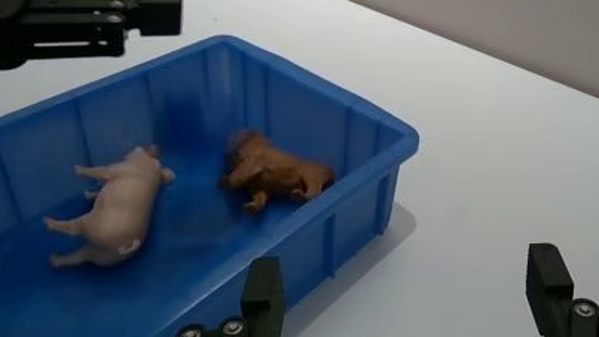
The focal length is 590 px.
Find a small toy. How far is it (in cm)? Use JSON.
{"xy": [115, 227], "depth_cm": 31.9}
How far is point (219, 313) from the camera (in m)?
0.258
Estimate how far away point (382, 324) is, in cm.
32.1
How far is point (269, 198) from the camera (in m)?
0.382
